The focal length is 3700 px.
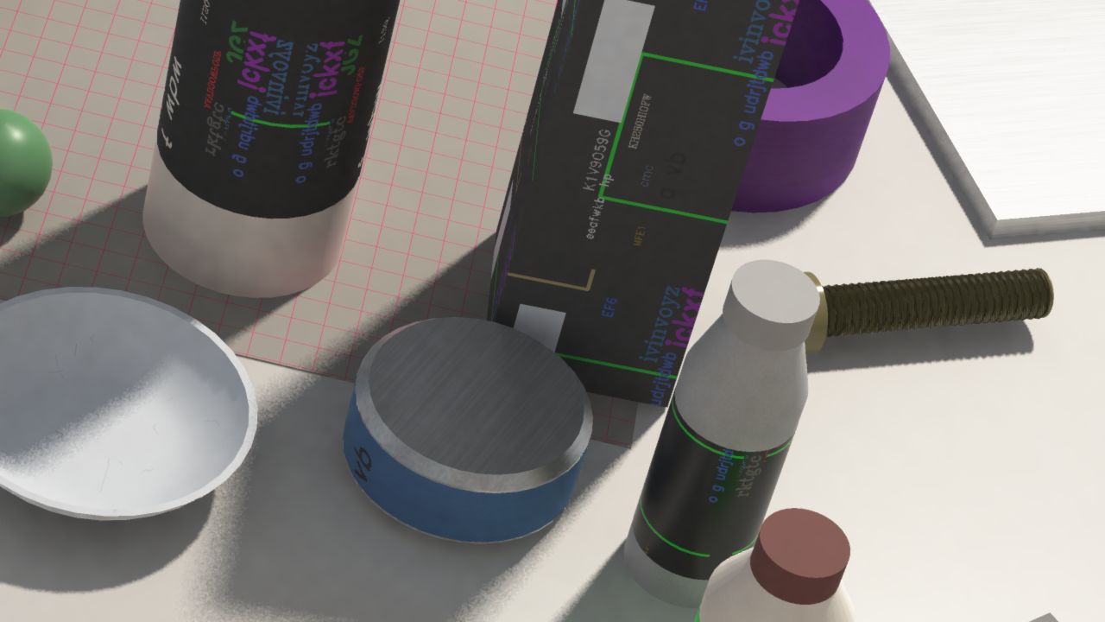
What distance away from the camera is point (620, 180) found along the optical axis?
1.288 meters

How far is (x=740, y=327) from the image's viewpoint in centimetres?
121.5

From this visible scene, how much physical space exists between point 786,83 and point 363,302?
237 mm

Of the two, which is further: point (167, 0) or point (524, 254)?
point (167, 0)

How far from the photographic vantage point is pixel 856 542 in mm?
1334

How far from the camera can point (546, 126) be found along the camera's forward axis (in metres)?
1.277

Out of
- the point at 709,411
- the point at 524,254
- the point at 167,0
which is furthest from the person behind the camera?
the point at 167,0

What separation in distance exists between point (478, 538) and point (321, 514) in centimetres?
5.6

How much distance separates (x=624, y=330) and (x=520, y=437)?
7.3 cm

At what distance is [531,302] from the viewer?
1330 millimetres

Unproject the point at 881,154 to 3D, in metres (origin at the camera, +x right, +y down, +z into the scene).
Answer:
(0.133, -0.063, 1.496)

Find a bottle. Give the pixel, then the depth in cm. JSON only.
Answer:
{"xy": [724, 434], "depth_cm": 123.5}

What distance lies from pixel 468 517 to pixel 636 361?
0.106 meters

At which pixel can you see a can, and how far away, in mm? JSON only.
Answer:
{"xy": [467, 430], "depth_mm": 1282}

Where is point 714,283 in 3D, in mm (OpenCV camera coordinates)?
(62, -10, 1418)

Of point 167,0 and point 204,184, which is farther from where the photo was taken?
point 167,0

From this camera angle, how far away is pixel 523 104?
1.471m

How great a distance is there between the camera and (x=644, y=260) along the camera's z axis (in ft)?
4.308

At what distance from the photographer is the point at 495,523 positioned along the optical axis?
4.205ft
